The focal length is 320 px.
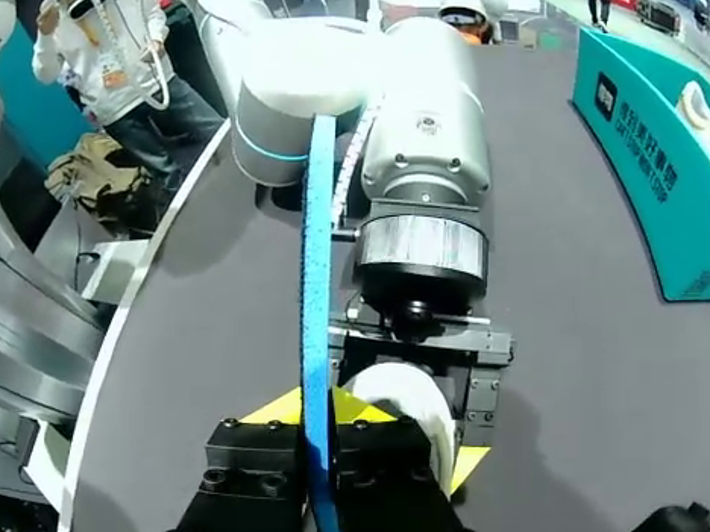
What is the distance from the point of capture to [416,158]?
0.192 m

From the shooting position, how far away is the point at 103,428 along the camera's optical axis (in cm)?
25.1

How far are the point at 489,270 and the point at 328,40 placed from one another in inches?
9.51

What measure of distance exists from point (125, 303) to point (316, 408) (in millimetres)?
405

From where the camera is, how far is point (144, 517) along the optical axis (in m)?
0.189

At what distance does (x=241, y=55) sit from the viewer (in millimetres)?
275

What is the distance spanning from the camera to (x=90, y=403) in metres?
0.276

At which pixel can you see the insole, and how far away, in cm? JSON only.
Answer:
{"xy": [314, 305], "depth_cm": 9.4}

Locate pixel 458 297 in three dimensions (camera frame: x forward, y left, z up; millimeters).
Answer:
(147, -50, -15)

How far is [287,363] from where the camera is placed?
0.266m

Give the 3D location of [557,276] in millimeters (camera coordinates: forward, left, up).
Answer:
(258, -190, -8)

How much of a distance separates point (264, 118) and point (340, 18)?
0.410 ft

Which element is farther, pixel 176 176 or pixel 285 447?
pixel 176 176

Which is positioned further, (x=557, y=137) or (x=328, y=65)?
(x=557, y=137)

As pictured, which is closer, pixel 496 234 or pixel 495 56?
pixel 496 234

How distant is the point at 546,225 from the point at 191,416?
39.7cm

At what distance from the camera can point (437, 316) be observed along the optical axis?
18.3cm

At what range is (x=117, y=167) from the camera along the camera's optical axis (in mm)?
1543
